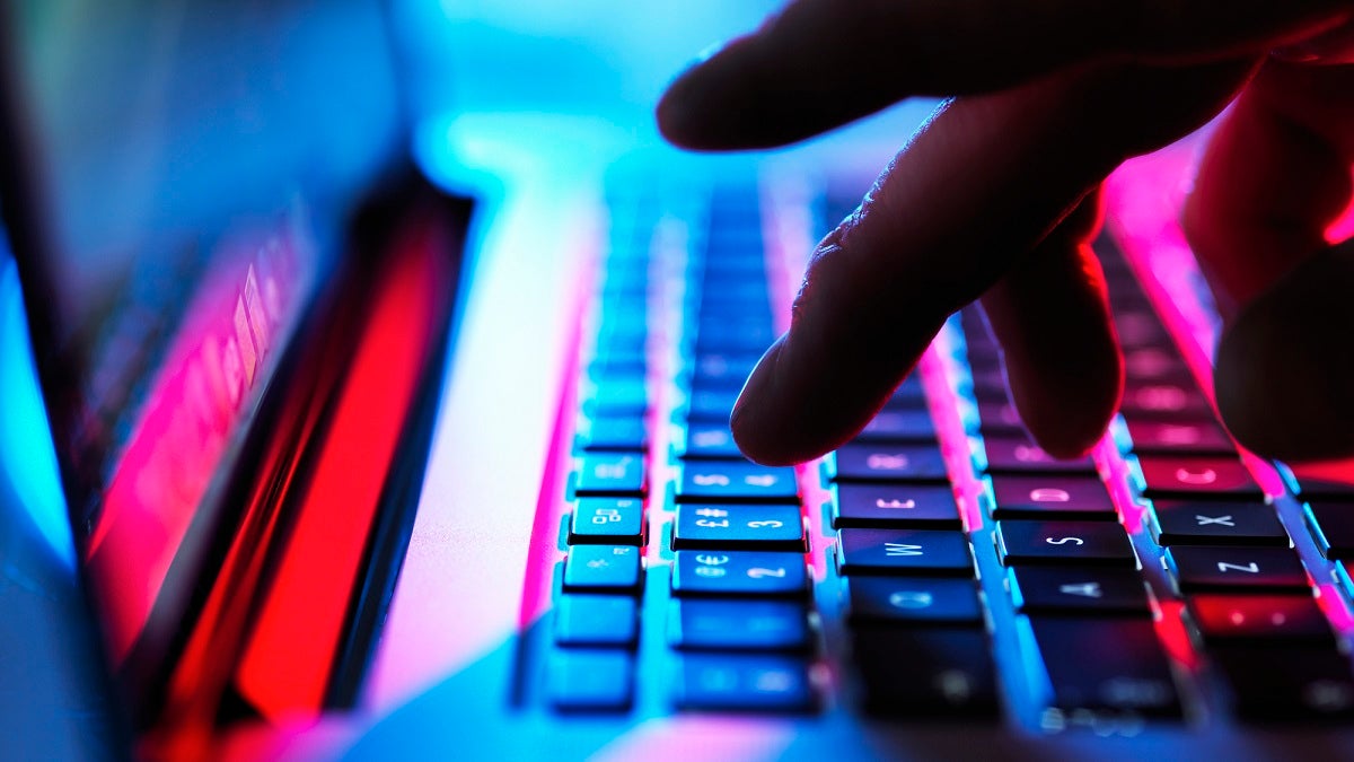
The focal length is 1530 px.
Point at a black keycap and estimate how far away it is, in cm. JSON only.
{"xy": [926, 672], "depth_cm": 15.8}
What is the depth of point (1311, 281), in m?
0.159
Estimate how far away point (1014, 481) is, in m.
0.189
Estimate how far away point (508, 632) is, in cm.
16.6
